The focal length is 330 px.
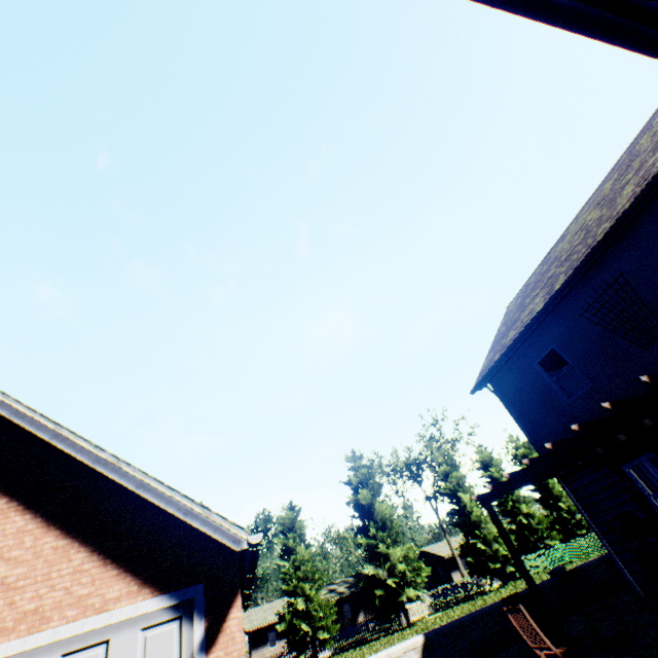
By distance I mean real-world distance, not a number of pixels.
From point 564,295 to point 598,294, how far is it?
89 cm

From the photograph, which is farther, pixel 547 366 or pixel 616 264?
pixel 547 366

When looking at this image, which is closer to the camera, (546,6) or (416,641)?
(546,6)

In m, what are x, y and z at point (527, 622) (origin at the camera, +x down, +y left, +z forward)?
(4.45, -3.02, 4.99)

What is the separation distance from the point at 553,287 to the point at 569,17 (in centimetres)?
747

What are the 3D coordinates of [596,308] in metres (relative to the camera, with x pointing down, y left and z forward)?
(-0.55, -7.33, 9.00)

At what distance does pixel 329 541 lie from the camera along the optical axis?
7062 cm

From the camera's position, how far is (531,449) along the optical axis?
129 ft

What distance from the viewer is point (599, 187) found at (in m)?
12.9

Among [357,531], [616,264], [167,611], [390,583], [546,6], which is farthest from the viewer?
[357,531]

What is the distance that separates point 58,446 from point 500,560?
122 feet

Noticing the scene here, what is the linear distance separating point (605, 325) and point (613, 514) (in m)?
5.17

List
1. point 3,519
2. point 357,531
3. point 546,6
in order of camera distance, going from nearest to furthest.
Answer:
point 546,6, point 3,519, point 357,531

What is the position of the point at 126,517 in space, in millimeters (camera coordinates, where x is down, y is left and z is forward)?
(3573, 3826, 6230)

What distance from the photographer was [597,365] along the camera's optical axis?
910 centimetres

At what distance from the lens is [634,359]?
8281 mm

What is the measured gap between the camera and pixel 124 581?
5.60 meters

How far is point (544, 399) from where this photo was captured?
10.7 metres

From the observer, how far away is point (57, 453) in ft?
22.2

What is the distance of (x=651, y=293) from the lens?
7.88 metres

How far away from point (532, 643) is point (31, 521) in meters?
8.64

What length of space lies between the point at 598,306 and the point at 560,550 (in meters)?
28.3

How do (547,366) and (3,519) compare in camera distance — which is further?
(547,366)
